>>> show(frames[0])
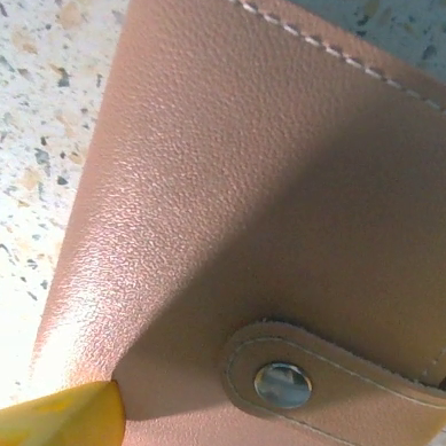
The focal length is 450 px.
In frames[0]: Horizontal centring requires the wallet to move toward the left.
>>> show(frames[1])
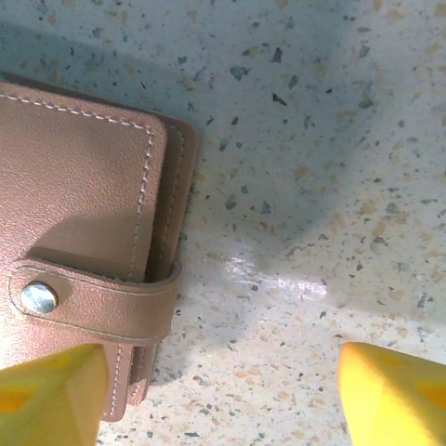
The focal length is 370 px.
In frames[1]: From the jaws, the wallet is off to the left as seen in the photo.
